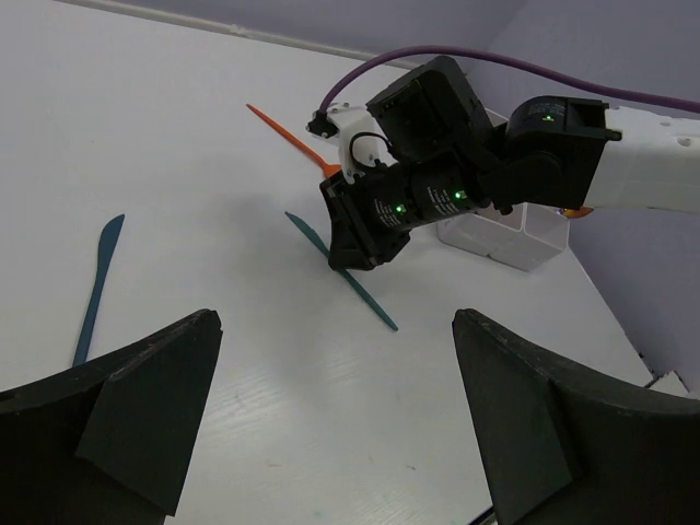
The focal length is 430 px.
[request] Would you say the spot at (x=629, y=136) sits under 630 mm away from the camera?
[reply] yes
[request] For this image, determine the depth of the spot at (x=326, y=234).
[reply] 516 mm
[request] Quick one: depth of the spot at (x=104, y=410)?
[reply] 81 mm
[request] Tell me how far into the scene the spot at (x=127, y=162) sits, measured from the camera.
[reply] 434 mm
[request] Report the point-to-point distance between the spot at (x=509, y=144) and the spot at (x=629, y=136).
[reply] 75 mm
[request] Give me the range from the camera to the spot at (x=509, y=144).
[reply] 297 mm
[request] If I'm looking through this camera, how far away is the spot at (x=412, y=120)?
[reply] 309 mm
[request] Roughly how far is the spot at (x=127, y=162) from the spot at (x=104, y=410) in the actual scene?
[reply] 421 mm
